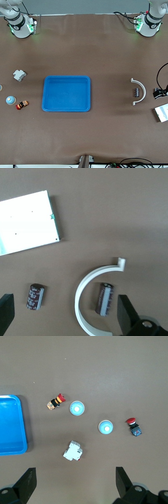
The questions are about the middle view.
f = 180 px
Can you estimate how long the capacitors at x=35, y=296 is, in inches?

2.1in

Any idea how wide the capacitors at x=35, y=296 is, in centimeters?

3.0cm

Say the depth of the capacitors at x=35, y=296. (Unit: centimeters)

35.8cm

